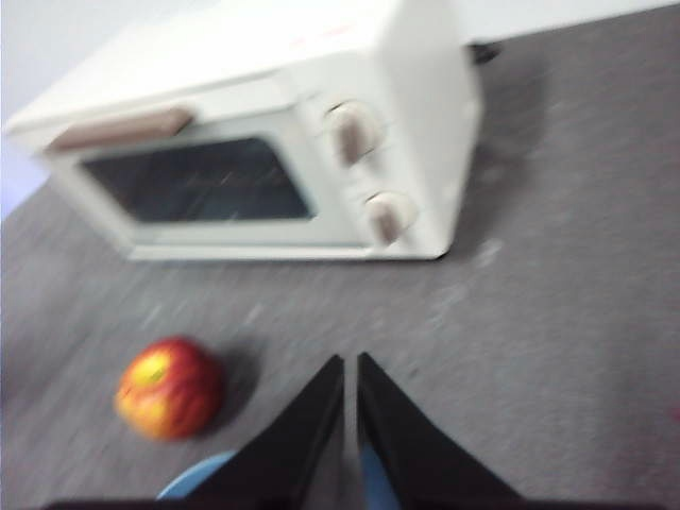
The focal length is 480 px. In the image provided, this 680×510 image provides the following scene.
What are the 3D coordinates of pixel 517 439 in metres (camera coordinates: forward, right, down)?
(0.290, 0.102, 0.112)

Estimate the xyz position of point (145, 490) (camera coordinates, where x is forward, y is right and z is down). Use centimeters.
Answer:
(35.5, -15.0, 17.5)

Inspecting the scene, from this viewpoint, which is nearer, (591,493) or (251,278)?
(591,493)

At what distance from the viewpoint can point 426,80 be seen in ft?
1.10

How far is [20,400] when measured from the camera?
47.3 centimetres

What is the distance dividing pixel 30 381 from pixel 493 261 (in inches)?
18.43

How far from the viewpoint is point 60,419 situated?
43.5 centimetres

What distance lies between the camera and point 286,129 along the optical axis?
0.33 m

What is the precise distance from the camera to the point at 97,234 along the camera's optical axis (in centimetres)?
66.5

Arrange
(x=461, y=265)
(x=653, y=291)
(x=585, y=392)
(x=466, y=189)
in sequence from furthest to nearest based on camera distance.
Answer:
(x=466, y=189) > (x=461, y=265) > (x=653, y=291) > (x=585, y=392)

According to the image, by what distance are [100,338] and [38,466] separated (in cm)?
13.2

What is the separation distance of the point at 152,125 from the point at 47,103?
0.16 meters

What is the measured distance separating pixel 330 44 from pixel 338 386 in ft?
0.75

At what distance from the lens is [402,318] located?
0.38 meters

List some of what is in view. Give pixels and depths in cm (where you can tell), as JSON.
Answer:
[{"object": "bowl", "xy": [197, 478]}, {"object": "apple", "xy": [169, 388], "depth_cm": 33.8}]

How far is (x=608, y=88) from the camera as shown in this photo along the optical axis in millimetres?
496

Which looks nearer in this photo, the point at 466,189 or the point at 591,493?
the point at 591,493

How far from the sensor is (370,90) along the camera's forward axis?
281 millimetres
